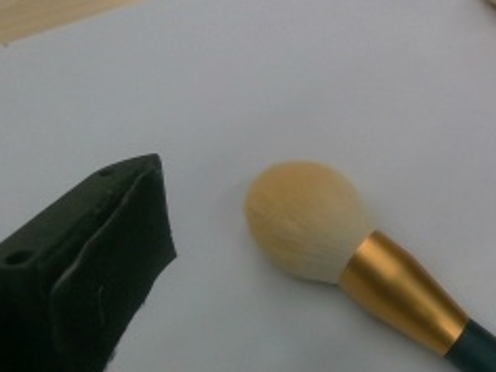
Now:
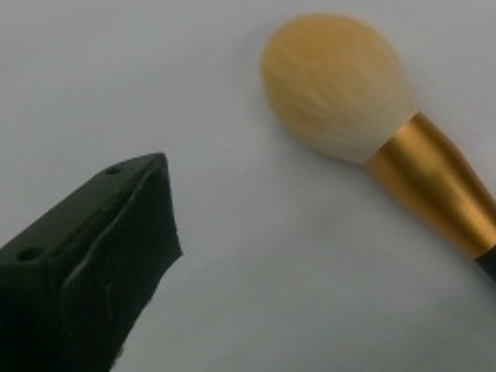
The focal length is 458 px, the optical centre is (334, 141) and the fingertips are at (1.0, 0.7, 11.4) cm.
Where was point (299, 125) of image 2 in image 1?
[279, 251]
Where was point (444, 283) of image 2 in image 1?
out of view
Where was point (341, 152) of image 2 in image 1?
[316, 272]
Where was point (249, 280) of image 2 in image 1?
out of view
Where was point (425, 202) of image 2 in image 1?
[392, 306]
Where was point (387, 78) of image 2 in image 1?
[347, 203]
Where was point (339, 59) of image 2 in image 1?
[306, 192]
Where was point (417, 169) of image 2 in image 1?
[380, 276]
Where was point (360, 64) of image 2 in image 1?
[324, 194]
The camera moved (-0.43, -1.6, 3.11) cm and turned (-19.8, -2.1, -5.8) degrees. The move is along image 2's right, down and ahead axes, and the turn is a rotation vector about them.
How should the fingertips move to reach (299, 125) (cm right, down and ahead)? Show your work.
In image 1: (279, 251)
Lens distortion: small
Without the rotation = (279, 251) rotated by (19.8, 2.1, 5.8) degrees = (294, 85)
Parallax in y = 85 - 125 = -40 px
Pixels from centre = 85 - 141 = -56 px
Depth = (focal length × move down - pixels from centre × move ahead) / parallax = (458 × (-1.6) - (-56) × 3.11) / (-40) = (-732.8 - (-174.16)) / (-40) = -558.64 / (-40) = 14.0 cm
Right of the camera = (x - centre x) × depth / focal length = (299 - 334) × 14.0 / 458 = -1.1 cm
Down from the camera = (y - centre y) × depth / focal length = (125 - 141) × 14.0 / 458 = -0.5 cm
Offset = (right, down, depth) - fingertips = (-1.1, -0.5, 14.0) - (1.0, 0.7, 11.4) = (-2.1, -1.2, 2.6) cm
Between the fingers? no
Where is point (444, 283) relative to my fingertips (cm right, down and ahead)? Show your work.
In image 1: out of view, so can't triangulate
Depth ≈ 15.1 cm
Right of the camera = (x - centre x) × depth / focal length = (444 - 334) × 15.1 / 458 = 3.6 cm
Down from the camera = (y - centre y) × depth / focal length = (283 - 141) × 15.1 / 458 = 4.7 cm
Offset = (right, down, depth) - fingertips = (3.6, 4.7, 15.1) - (1.0, 0.7, 11.4) = (2.6, 4.0, 3.7) cm
Between the fingers? no
